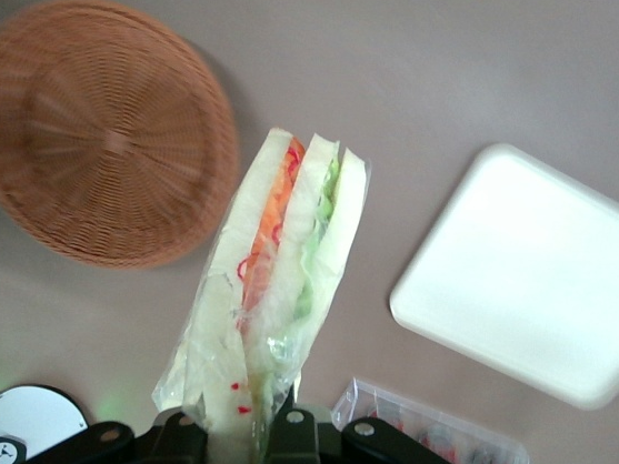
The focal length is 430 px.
I want to know how far the spot at pixel [583, 246] is from the camera.

55.0 centimetres.

I want to know how far the cream tray @ [538, 281] is from the camera.

56.7 centimetres.

I want to know how far the round brown basket @ [100, 131] is from the camera.

49.5 centimetres.

I want to know how far the sandwich @ [283, 275] is from the camera.

12.9 centimetres.

I want to know how far the spot at pixel [6, 233] is from the camera.

55.4 centimetres.

I want to know how far the spot at pixel [383, 50] is from the camera.

48.1 centimetres.

Compare the spot at pixel [533, 406] with the spot at pixel [491, 101]: which one is closer to the camera?

The spot at pixel [491, 101].

